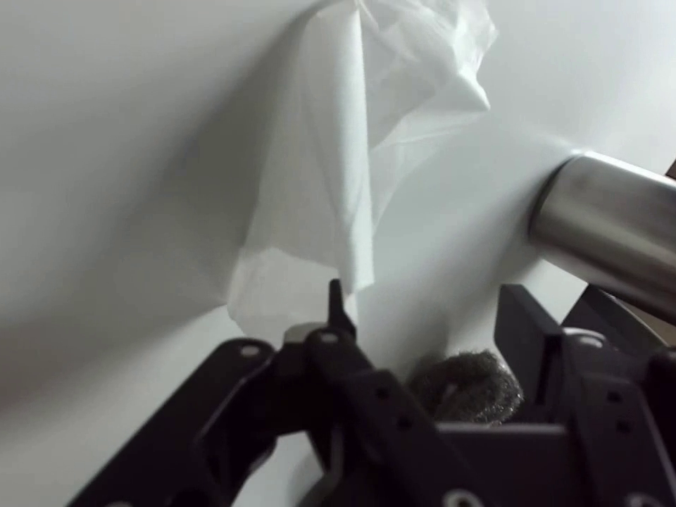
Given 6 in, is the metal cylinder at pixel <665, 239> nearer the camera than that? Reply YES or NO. NO
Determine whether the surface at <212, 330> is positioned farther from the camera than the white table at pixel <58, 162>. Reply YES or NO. YES
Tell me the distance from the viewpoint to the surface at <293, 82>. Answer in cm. 21 cm
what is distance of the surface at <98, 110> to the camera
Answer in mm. 176 mm
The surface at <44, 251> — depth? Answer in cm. 19 cm
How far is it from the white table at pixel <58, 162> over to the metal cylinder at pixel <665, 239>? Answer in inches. 14 in
